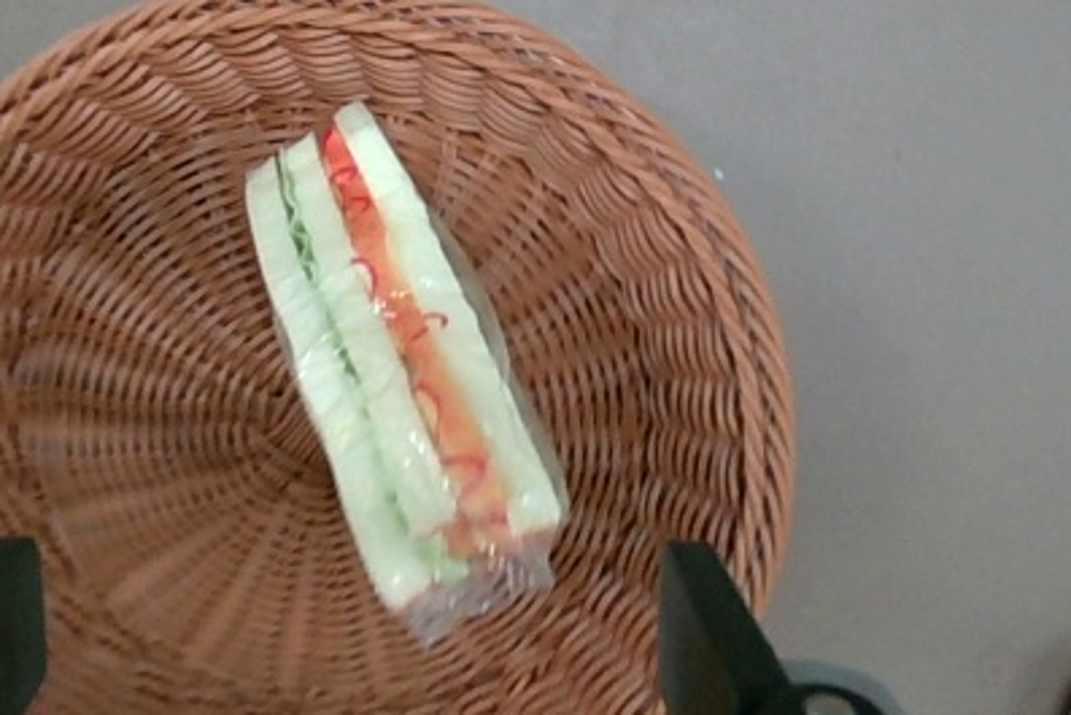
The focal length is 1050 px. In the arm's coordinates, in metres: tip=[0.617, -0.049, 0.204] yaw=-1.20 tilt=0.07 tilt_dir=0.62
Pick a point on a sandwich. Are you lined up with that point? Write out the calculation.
Sandwich: pixel (406, 354)
Where the gripper would land: (391, 395)
Offset right in the image ≈ 0.003 m
Offset up in the image ≈ 0.007 m
Image right, in the arm's axes = (cos(yaw), sin(yaw)) = (cos(-1.20), sin(-1.20)) = (0.362, -0.932)
Image up, in the arm's axes = (-sin(yaw), cos(yaw)) = (0.932, 0.362)
Move = offset right · image right + offset up · image up = 0.003 · (0.362, -0.932) + 0.007 · (0.932, 0.362) = (0.008, 0.000) m
Target = tip + move = (0.617, -0.049) + (0.008, 0.000) = (0.625, -0.049) m
Distance to move = √(0.008² + 0.000²) = 0.008 m
Lined up (within 0.02 m)? 0.008 < 0.02, so yes
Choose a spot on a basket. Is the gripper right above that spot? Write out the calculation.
Basket: pixel (55, 373)
Where the gripper would land: (391, 395)
Offset right in the image ≈ -0.122 m
Offset up in the image ≈ -0.018 m, ignoring height (the point only appears above the landing spot because of the viewpoint)
Image right, in the arm's axes = (cos(yaw), sin(yaw)) = (cos(-1.20), sin(-1.20)) = (0.362, -0.932)
Image up, in the arm's axes = (-sin(yaw), cos(yaw)) = (0.932, 0.362)
Move = offset right · image right + offset up · image up = -0.122 · (0.362, -0.932) + (-0.018) · (0.932, 0.362) = (-0.061, 0.107) m
Target = tip + move = (0.617, -0.049) + (-0.061, 0.107) = (0.556, 0.058) m
Distance to move = √((-0.061)² + 0.107²) = 0.123 m
Lined up (within 0.02 m)? 0.123 ≥ 0.02, so no
